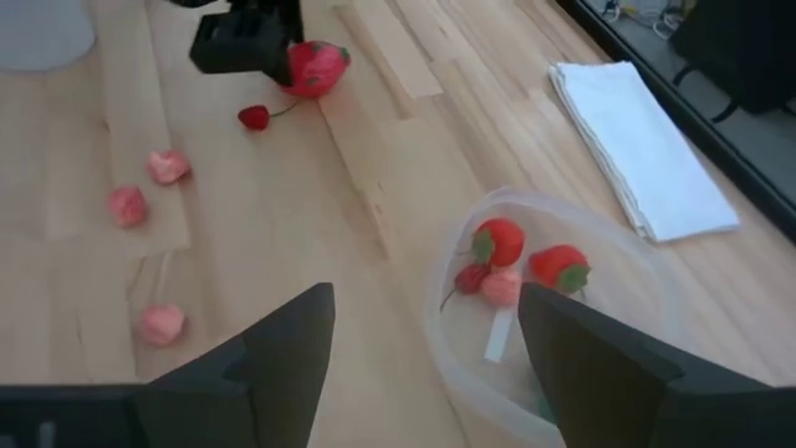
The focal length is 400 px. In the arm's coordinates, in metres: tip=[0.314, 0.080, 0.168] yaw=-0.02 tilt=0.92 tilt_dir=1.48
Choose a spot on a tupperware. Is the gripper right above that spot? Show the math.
Tupperware: pixel (601, 270)
Where the gripper would land: (382, 400)
Offset right in the image ~ 0.185 m
Offset up in the image ~ 0.108 m
Image right, in the arm's axes = (cos(yaw), sin(yaw)) = (cos(-0.02), sin(-0.02)) = (1.000, -0.020)
Image up, in the arm's axes = (-sin(yaw), cos(yaw)) = (0.020, 1.000)
Move = offset right * image right + offset up * image up = 0.185 * (1.000, -0.020) + 0.108 * (0.020, 1.000) = (0.187, 0.104) m
New position = tip + move = (0.314, 0.080) + (0.187, 0.104) = (0.501, 0.184) m
Length of the move = sqrt(0.187**2 + 0.104**2) = 0.214 m
Lined up (within 0.02 m)? 0.214 >= 0.02, so no
